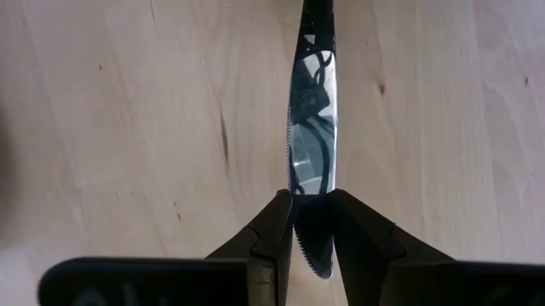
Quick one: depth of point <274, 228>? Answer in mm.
73
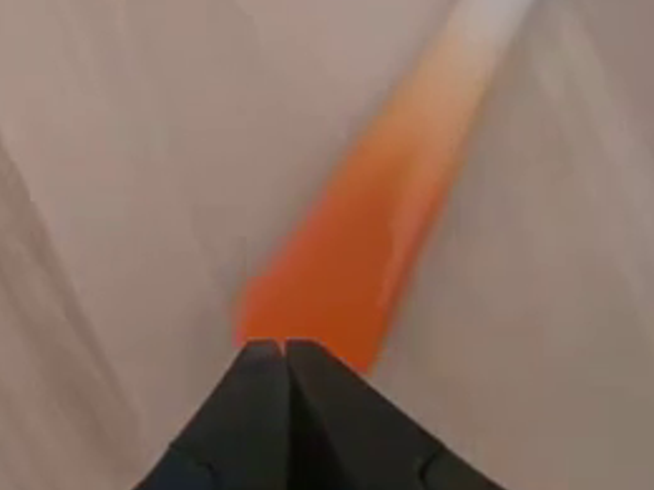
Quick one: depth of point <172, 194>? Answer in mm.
120
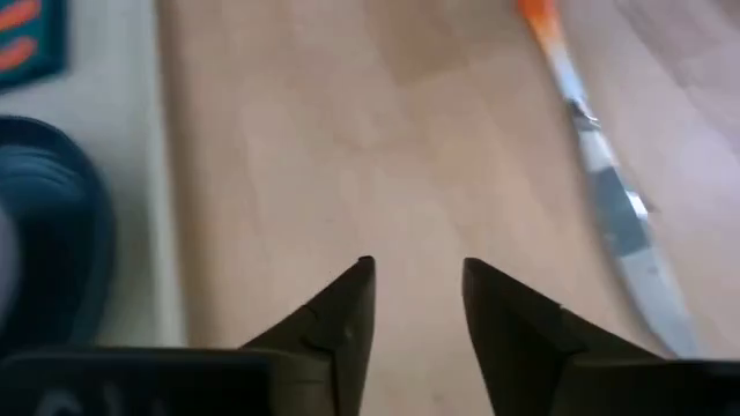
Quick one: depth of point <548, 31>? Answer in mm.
232
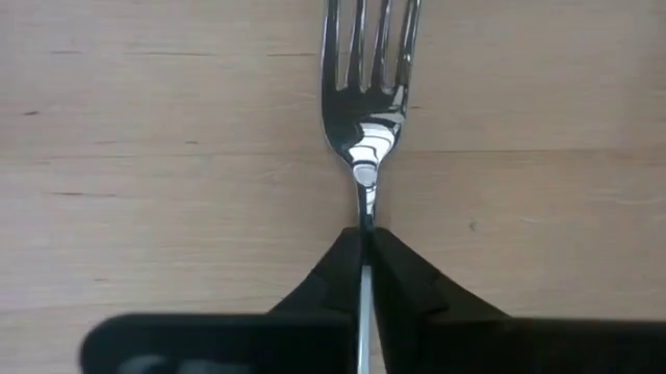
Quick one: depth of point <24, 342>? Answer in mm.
98
